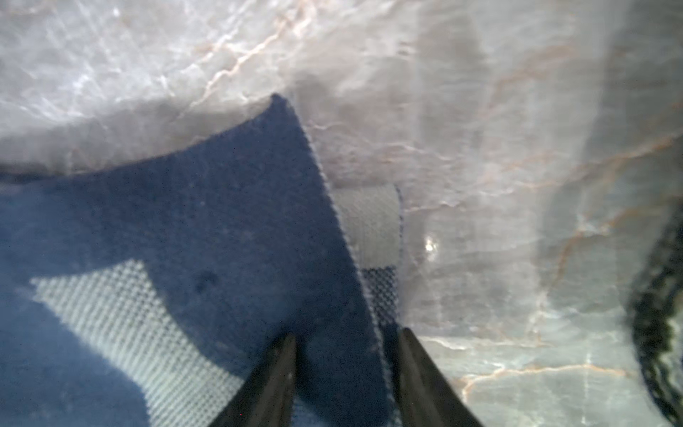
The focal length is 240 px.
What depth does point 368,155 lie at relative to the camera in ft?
0.258

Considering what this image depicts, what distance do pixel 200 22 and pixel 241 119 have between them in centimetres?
2.6

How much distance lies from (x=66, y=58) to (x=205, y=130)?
46mm

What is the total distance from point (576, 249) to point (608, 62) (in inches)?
2.17

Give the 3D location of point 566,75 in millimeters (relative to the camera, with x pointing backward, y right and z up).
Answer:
(-68, 64, 35)

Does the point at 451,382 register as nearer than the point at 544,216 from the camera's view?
No

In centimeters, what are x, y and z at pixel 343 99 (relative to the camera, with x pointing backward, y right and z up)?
(-7.4, 0.1, 3.2)

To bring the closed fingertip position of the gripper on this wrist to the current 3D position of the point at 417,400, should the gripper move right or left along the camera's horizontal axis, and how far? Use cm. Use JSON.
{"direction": "right", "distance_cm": 2.2}

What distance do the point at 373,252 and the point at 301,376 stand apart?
5.3 centimetres

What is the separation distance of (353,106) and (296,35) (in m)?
0.024

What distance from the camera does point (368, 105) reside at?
0.242ft

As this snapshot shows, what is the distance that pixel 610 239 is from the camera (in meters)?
0.082

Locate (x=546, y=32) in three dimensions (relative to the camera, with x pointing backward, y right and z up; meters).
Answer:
(-0.065, 0.056, 0.045)

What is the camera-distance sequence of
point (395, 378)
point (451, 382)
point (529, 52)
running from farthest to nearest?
point (451, 382) → point (395, 378) → point (529, 52)

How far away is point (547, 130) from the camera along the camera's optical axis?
73mm

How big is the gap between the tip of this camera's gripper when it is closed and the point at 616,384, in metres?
0.120

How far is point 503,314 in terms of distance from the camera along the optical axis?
9.5 cm

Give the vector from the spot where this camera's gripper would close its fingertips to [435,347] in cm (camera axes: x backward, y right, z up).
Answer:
(-0.8, 4.0, -0.5)

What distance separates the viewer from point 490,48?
0.220 feet

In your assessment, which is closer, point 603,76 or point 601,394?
point 603,76

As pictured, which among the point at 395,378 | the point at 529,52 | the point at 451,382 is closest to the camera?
the point at 529,52

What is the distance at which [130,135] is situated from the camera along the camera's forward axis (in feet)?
0.266

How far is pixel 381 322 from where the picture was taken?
8.8 centimetres

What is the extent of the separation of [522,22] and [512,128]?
0.026 meters

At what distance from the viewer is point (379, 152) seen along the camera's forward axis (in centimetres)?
7.8

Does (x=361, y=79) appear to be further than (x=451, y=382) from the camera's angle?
No

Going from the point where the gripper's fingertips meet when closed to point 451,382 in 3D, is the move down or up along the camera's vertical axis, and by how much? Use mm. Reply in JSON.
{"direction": "down", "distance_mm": 23}
